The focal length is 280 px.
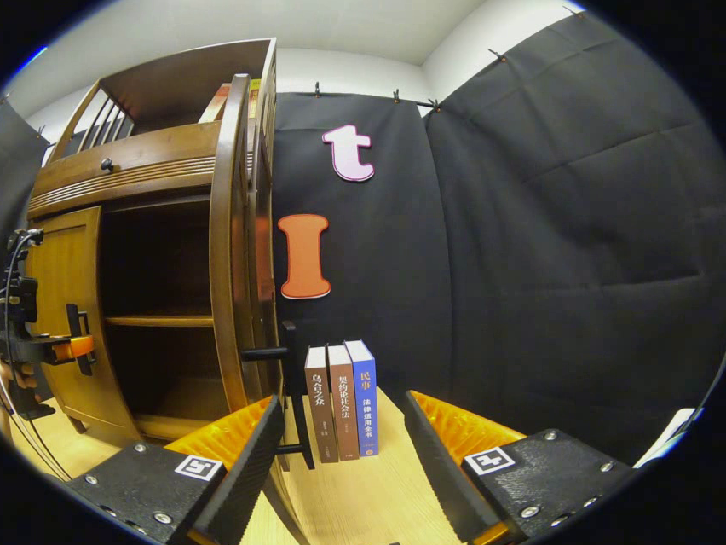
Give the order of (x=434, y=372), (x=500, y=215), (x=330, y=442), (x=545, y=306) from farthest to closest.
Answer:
(x=434, y=372) > (x=500, y=215) > (x=545, y=306) > (x=330, y=442)

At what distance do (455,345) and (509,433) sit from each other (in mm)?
1014

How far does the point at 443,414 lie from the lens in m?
0.113

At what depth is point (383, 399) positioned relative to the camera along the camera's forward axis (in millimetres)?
784

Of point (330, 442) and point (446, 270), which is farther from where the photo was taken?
point (446, 270)

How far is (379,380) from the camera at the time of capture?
98.3 cm

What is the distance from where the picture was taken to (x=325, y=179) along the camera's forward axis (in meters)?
0.985

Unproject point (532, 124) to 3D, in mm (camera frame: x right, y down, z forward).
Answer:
(552, -517, 614)

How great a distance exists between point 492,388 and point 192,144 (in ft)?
3.758

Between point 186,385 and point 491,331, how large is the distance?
3.297 ft

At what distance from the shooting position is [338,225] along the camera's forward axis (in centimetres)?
98.8

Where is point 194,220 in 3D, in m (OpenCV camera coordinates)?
(-0.404, -0.144, 0.559)

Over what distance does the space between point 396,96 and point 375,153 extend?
46.8cm

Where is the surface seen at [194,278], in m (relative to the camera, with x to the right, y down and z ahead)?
(-0.482, 0.021, 0.679)

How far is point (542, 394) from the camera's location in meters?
0.621

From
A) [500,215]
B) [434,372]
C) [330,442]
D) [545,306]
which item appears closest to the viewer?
[330,442]

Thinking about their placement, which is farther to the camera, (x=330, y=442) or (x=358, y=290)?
(x=358, y=290)

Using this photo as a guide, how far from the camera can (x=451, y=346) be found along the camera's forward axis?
1.021m

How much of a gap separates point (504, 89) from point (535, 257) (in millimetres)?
685

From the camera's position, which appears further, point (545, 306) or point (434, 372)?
point (434, 372)

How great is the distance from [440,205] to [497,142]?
15.15 inches

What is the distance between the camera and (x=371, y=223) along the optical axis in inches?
39.83

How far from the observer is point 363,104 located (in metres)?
1.062
